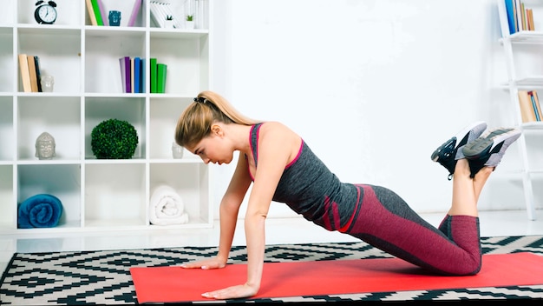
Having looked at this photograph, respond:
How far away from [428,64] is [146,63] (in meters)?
1.96

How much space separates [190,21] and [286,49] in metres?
0.70

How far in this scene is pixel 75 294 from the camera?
2.22 meters

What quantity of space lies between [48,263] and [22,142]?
154 centimetres

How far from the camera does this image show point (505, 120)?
4922 mm

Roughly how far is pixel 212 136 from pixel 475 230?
1011 millimetres

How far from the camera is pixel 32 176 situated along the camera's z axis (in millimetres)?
4156

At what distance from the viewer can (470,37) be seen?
4852 millimetres

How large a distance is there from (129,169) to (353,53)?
5.41 feet

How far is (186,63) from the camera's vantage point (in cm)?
438

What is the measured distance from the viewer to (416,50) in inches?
187

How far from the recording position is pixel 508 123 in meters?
4.92

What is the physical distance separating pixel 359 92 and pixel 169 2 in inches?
54.2

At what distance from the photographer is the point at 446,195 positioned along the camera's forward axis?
4832mm

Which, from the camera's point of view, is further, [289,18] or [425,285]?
[289,18]

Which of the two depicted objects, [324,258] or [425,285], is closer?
[425,285]

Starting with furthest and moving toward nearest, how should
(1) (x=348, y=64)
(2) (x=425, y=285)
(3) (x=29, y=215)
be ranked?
(1) (x=348, y=64) → (3) (x=29, y=215) → (2) (x=425, y=285)

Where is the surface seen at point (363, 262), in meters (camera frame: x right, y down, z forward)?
(0.37, 0.44, 2.79)

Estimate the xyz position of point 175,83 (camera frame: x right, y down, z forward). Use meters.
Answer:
(-0.60, -0.44, 4.36)

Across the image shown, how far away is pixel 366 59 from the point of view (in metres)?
4.66

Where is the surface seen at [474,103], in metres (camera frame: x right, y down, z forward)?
(1.43, -0.34, 4.87)

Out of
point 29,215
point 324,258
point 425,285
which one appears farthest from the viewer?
point 29,215

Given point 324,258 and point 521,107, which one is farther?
point 521,107
